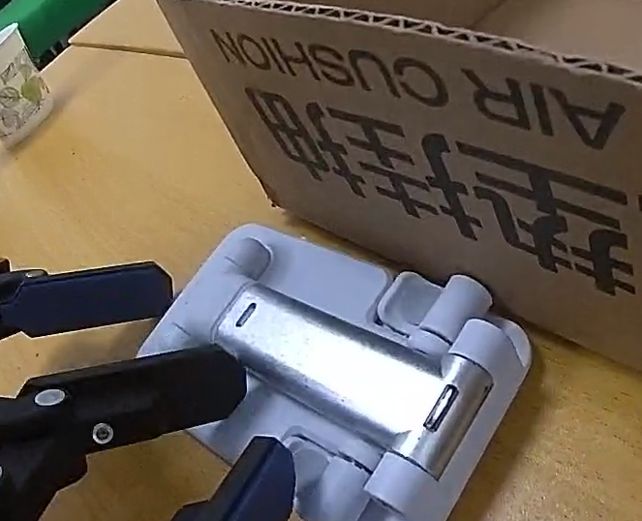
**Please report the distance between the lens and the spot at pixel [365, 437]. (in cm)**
12.1 cm.

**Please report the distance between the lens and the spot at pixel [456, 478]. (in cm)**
11.3 cm.

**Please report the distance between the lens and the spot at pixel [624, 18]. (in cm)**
19.8 cm.

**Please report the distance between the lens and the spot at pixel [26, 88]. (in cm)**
39.1 cm.

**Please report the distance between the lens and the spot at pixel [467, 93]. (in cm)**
8.3 cm.

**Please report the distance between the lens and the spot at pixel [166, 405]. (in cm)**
12.4 cm.

